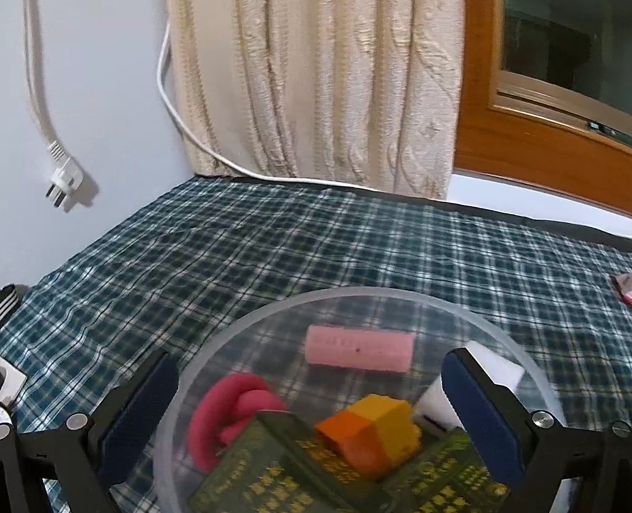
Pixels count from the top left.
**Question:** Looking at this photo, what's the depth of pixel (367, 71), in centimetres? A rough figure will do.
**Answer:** 37 centimetres.

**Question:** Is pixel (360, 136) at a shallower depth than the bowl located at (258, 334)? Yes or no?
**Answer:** no

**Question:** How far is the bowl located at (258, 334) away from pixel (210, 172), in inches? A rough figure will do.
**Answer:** Somewhere around 16 inches.

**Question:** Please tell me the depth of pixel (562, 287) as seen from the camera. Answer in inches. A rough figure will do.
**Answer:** 11 inches.

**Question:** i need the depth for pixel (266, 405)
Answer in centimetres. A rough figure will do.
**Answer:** Close to 16 centimetres.

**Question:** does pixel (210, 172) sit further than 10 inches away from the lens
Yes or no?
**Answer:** yes

